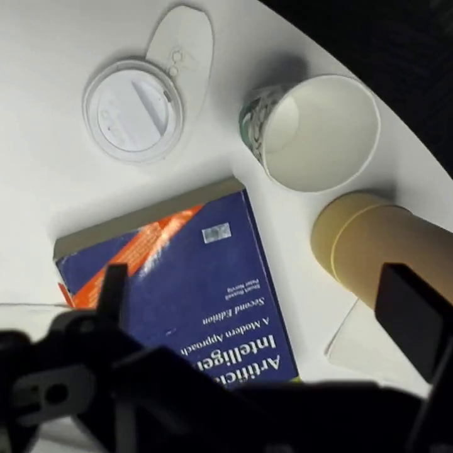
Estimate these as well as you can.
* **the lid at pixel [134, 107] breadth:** 9.2 cm
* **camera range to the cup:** 41.2 cm
